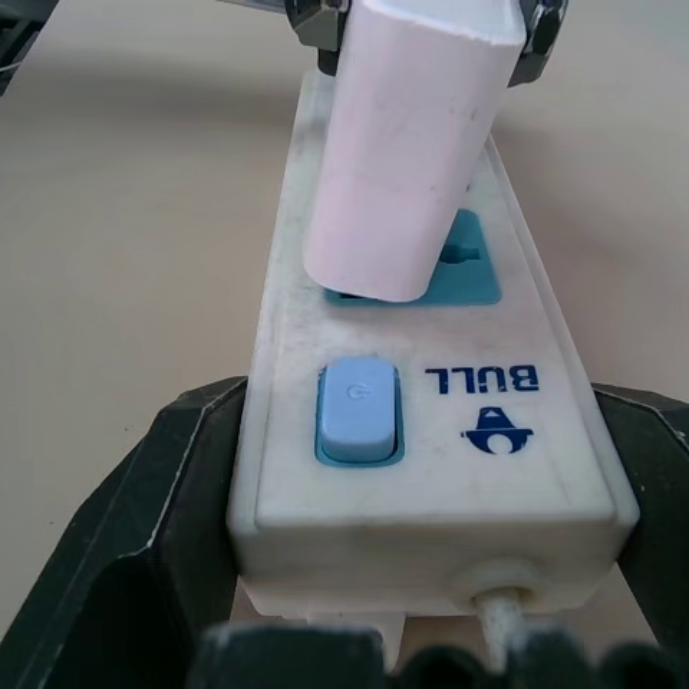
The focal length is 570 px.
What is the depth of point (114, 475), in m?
0.066
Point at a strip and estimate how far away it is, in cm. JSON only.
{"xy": [421, 431], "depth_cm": 8.3}
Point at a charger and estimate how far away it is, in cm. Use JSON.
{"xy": [406, 137], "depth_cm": 7.4}
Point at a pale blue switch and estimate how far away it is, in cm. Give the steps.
Pixel: (353, 411)
Endpoints: (317, 410), (399, 410)
Apparent size = 399 − 317 = 82 px
Real size ≈ 1.2 cm
Depth = focal length × real size / apparent size = 570 × 1.2 / 82 = 8.3 cm
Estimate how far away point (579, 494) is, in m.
0.074
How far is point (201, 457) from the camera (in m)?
0.070
